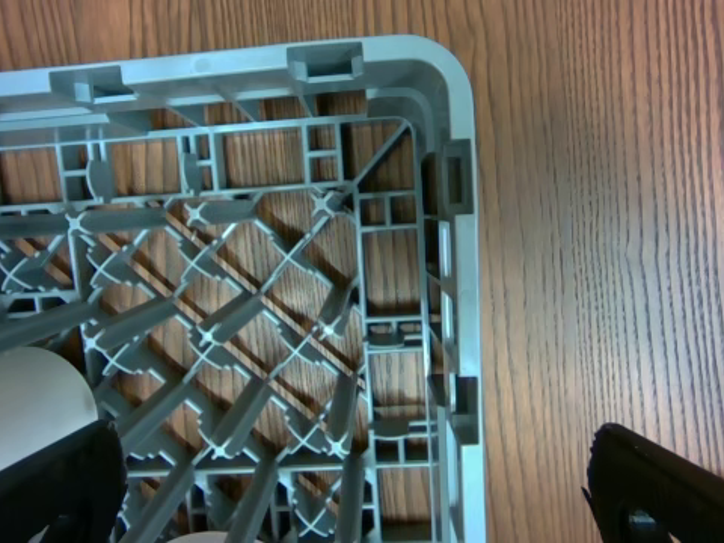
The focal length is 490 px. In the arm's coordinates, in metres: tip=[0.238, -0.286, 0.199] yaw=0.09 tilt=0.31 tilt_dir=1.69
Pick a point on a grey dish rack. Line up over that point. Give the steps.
Grey dish rack: pixel (73, 110)
Going straight down, the gripper lands at: (360, 288)
Error right in the image: about -0.134 m
Error up in the image: about 0.092 m
Image right, in the arm's axes = (cos(yaw), sin(yaw)) = (cos(0.09), sin(0.09)) = (0.996, 0.090)
Image up, in the arm's axes = (-sin(yaw), cos(yaw)) = (-0.090, 0.996)
Move = error right * image right + error up * image up = -0.134 * (0.996, 0.090) + 0.092 * (-0.090, 0.996) = (-0.142, 0.080) m
Goal = tip + move = (0.238, -0.286) + (-0.142, 0.080) = (0.096, -0.206) m
Length of the move = sqrt((-0.142)^2 + 0.080^2) = 0.163 m
Lined up already (within 0.02 m)? 0.163 >= 0.02, so no
